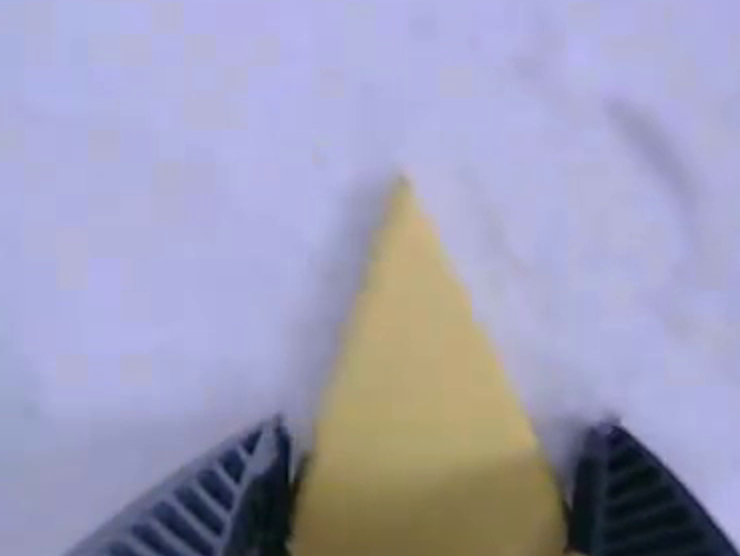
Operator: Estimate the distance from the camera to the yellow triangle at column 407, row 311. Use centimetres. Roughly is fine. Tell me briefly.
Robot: 11 centimeters or so.
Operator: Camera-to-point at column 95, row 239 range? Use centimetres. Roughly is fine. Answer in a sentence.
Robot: The point at column 95, row 239 sits about 12 centimeters away.
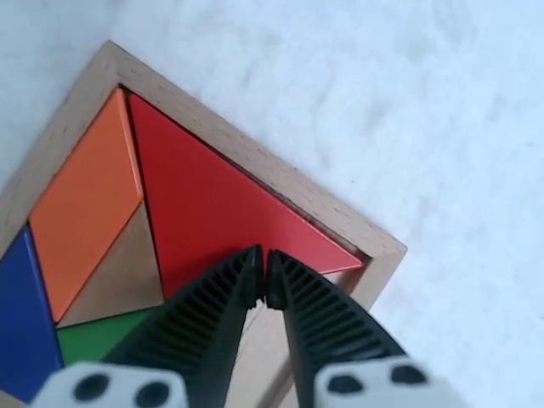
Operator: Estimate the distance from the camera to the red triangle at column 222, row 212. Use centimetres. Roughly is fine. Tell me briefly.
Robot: 13 centimeters or so.
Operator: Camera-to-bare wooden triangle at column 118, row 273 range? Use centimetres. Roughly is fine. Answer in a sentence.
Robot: The bare wooden triangle at column 118, row 273 sits about 13 centimeters away.
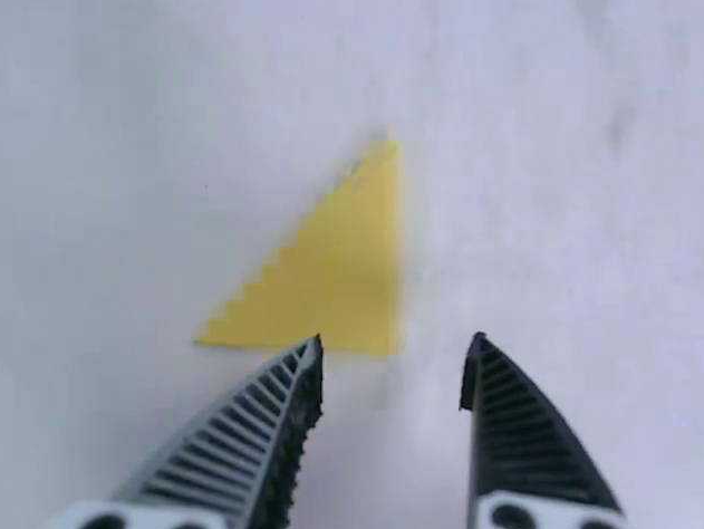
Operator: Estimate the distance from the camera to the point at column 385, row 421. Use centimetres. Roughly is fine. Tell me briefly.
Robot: 17 centimeters or so.
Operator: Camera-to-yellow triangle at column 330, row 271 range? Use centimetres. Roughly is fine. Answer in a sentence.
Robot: The yellow triangle at column 330, row 271 sits about 17 centimeters away.
